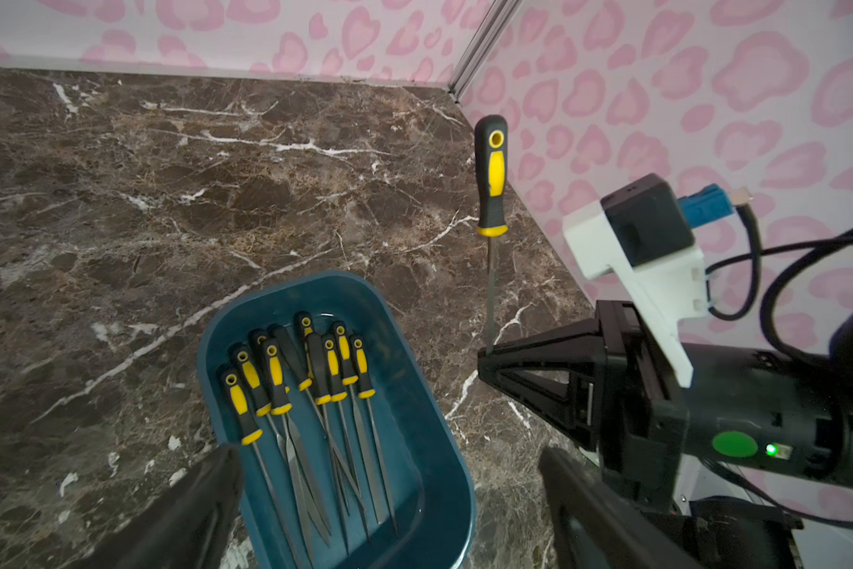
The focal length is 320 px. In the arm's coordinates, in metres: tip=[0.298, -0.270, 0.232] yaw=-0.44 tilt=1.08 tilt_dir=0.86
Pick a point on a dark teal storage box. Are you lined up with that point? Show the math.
Dark teal storage box: pixel (431, 484)
Spot straight below the gripper: (269, 481)
Error right in the image ≈ 0.144 m
Error up in the image ≈ -0.003 m
Image right, in the arm's axes = (cos(yaw), sin(yaw)) = (cos(-0.44), sin(-0.44)) = (0.905, -0.426)
Image up, in the arm's axes = (-sin(yaw), cos(yaw)) = (0.426, 0.905)
Move = error right · image right + error up · image up = 0.144 · (0.905, -0.426) + (-0.003) · (0.426, 0.905) = (0.129, -0.064) m
New position = tip + move = (0.298, -0.270) + (0.129, -0.064) = (0.427, -0.334) m
Distance to move = √(0.129² + (-0.064)²) = 0.144 m
Lined up (within 0.02 m)? 0.144 ≥ 0.02, so no
